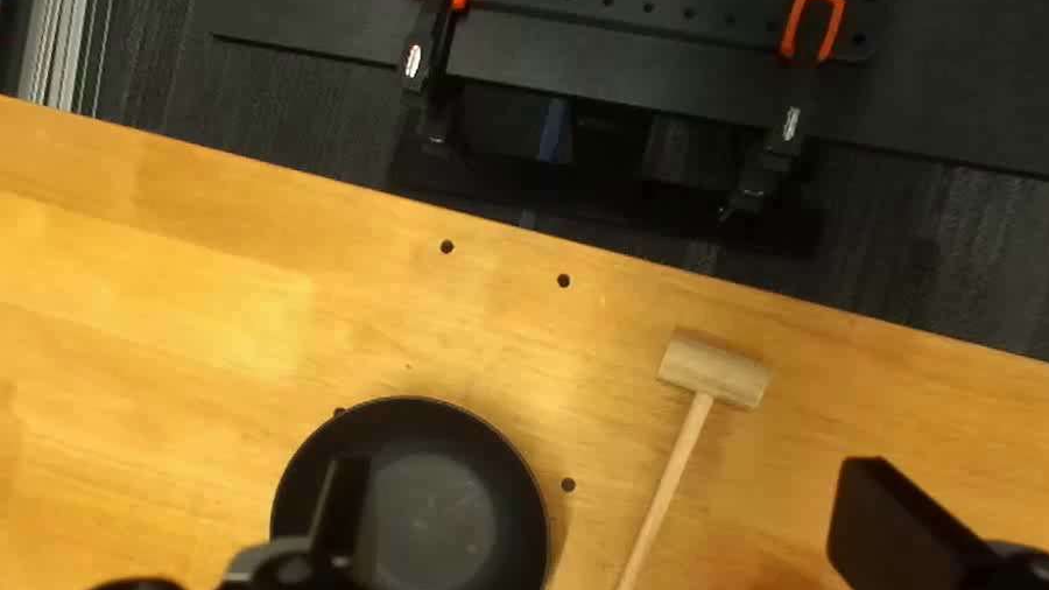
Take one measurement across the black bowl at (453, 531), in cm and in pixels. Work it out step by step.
True span ≈ 17.2 cm
Opposite edges: (307, 439), (546, 572)
Span in pixels = sqrt((546 - 307)^2 + (572 - 439)^2) = 274 px
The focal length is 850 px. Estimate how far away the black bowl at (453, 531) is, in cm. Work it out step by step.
Depth = focal length * true span / span in pixels = 850 * 17.2 / 274 = 53.4 cm
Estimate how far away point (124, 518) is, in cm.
62.0
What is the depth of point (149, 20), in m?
1.516
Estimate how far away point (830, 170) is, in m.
1.332
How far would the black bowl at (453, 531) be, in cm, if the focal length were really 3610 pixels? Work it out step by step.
Depth = focal length * true span / span in pixels = 3610 * 17.2 / 274 = 226.6 cm
